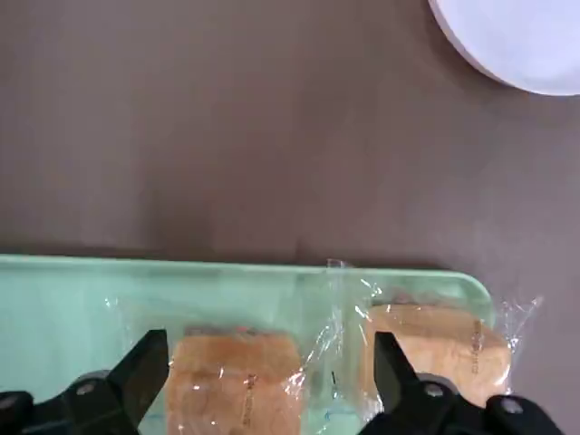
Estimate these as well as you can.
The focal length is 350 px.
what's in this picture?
two bread-like items in clear plastic wrap sit on a light green tray on a brownish surface, with black gripper fingers in front and part of a white round dish in the top right corner.
Looking at this photo, what's the depth of point (533, 290)?
248 mm
Do you think point (15, 337) or the bread pack seen at (238, 381) is closer to the camera?
the bread pack seen at (238, 381)
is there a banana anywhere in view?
no, there isn't
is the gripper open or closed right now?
it's open
